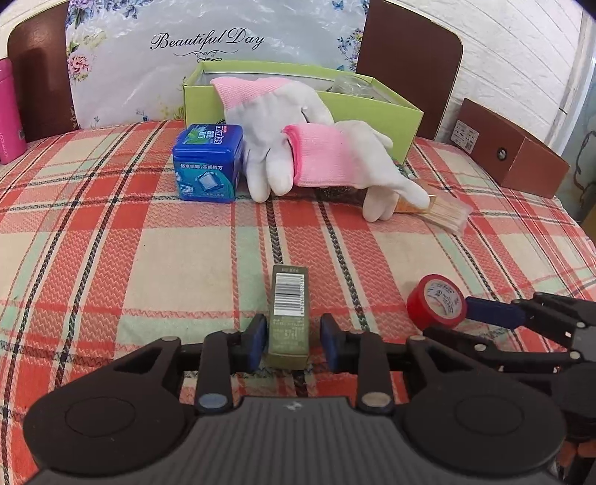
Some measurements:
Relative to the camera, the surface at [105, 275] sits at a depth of 171 mm.
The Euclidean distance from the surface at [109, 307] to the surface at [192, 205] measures 117 mm.
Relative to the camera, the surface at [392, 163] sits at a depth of 213 mm.
